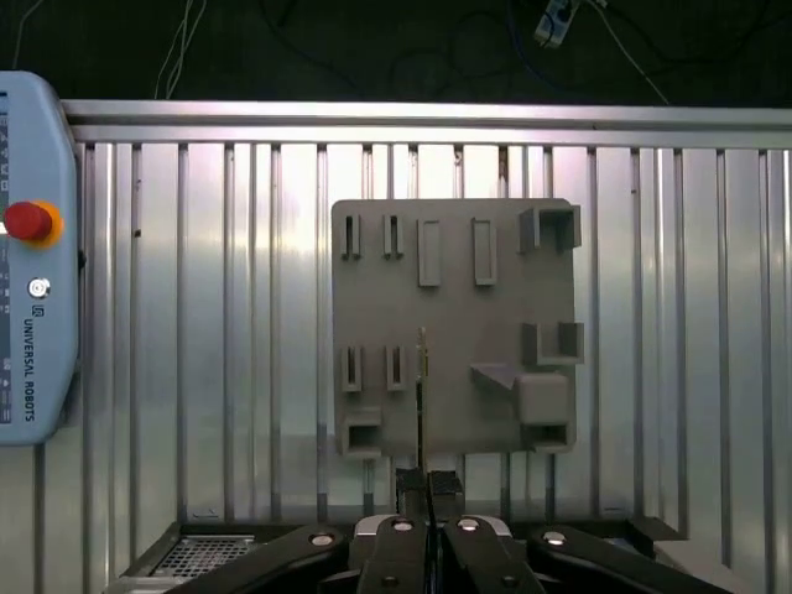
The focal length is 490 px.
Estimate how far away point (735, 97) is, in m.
1.288
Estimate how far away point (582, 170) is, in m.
0.433
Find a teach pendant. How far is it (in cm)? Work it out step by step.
Position in the image: (31, 297)
Opposite edges: (40, 78), (40, 442)
Size in pixels = 442 - 78 = 364 px
Real size ≈ 28.8 cm
Depth = focal length * real size / size in pixels = 490 * 28.8 / 364 = 38.8 cm
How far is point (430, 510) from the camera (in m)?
0.134
